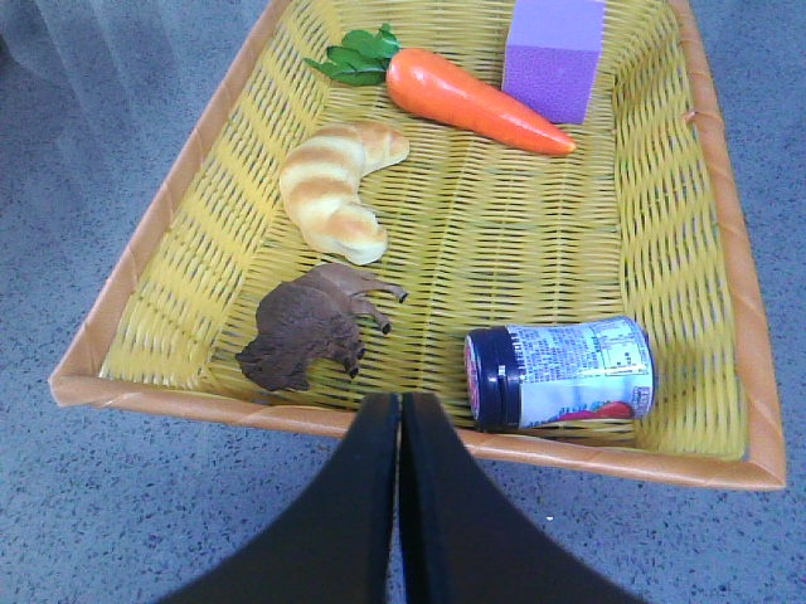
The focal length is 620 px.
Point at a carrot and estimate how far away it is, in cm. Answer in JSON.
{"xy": [426, 84], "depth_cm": 42.7}
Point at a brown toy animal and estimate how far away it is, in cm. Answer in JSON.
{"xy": [306, 324], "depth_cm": 30.9}
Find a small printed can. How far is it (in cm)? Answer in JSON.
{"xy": [533, 376], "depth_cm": 27.3}
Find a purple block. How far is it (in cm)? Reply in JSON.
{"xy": [552, 53], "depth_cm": 40.3}
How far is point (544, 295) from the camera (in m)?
0.36
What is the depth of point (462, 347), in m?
0.33
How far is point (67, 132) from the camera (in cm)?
44.9
